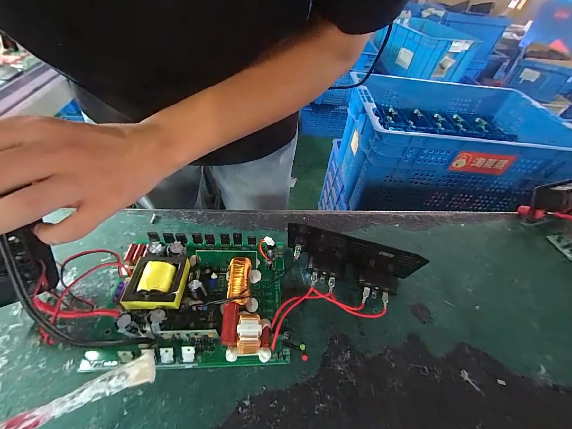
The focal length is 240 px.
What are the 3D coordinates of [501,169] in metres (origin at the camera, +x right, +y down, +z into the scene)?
(0.543, -0.114, 0.610)

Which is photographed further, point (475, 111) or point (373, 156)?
point (475, 111)

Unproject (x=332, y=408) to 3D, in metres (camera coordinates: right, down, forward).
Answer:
(0.037, 0.154, 0.192)

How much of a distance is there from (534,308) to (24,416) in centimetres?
43.4

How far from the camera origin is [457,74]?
1.512m

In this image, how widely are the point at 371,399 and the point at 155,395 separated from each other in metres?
0.171

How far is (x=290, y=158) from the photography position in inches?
17.72

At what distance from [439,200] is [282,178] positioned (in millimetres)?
517

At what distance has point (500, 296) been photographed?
0.867ft

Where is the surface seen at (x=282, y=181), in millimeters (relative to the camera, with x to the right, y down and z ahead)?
(-6, -62, 458)

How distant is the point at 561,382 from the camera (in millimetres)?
205

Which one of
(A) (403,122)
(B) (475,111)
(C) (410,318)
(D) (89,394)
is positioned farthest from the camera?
(B) (475,111)

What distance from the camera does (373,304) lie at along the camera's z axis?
25.0 centimetres

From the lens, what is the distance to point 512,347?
22.7 cm

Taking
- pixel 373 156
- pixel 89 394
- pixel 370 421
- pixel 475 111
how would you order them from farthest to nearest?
1. pixel 475 111
2. pixel 373 156
3. pixel 370 421
4. pixel 89 394

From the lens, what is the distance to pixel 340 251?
261mm

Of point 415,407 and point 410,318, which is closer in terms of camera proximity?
point 415,407

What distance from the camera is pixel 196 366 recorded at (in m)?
0.203

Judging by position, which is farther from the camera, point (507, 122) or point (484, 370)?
point (507, 122)

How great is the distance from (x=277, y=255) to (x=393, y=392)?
162 mm

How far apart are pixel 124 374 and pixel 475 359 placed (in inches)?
11.55

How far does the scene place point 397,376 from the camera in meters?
0.209

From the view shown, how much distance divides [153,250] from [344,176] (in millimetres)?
748
